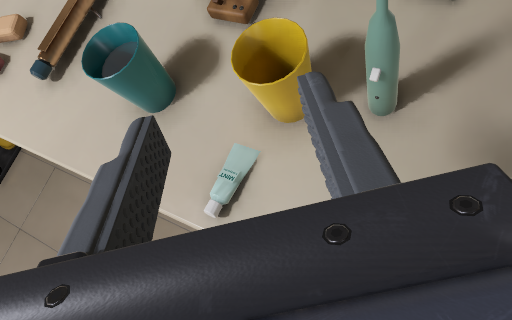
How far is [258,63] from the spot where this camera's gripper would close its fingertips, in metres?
0.248

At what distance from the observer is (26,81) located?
1.880 feet

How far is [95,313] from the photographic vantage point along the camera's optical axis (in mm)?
62

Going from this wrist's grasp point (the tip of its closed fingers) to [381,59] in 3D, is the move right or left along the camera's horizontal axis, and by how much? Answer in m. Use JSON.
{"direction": "right", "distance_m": 0.109}

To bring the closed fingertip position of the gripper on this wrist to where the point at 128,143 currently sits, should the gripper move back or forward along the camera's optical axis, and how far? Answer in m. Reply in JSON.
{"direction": "back", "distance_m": 0.019}

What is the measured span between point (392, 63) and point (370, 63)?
1.7 cm

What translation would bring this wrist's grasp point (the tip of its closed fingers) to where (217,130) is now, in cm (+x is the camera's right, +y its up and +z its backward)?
(-3.4, 1.6, -28.3)

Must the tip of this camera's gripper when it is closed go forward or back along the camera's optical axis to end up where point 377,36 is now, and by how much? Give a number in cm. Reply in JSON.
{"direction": "forward", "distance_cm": 12.0}

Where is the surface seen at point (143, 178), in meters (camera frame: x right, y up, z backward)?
(-0.038, -0.006, -0.127)

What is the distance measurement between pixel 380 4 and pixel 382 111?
139mm

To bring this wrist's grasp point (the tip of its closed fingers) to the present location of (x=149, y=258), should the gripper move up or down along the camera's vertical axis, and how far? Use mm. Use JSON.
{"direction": "down", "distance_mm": 36}

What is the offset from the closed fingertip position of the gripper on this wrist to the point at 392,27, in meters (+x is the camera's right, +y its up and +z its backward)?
(0.108, 0.077, -0.115)

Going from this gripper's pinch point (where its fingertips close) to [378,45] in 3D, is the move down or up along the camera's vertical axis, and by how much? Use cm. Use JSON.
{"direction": "up", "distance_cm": 6.8}

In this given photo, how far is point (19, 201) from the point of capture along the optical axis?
5.608 ft

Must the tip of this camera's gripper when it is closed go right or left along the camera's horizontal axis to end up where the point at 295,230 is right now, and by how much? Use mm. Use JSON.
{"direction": "right", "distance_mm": 17}

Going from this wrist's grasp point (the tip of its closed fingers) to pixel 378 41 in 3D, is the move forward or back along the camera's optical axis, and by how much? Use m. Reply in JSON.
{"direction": "forward", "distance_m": 0.124}

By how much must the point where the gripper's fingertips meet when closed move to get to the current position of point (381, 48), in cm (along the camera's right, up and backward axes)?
(10.5, 6.6, -12.9)

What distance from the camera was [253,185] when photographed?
0.400 m

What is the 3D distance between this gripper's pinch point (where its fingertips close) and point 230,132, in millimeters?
278

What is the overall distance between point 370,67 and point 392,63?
18 millimetres
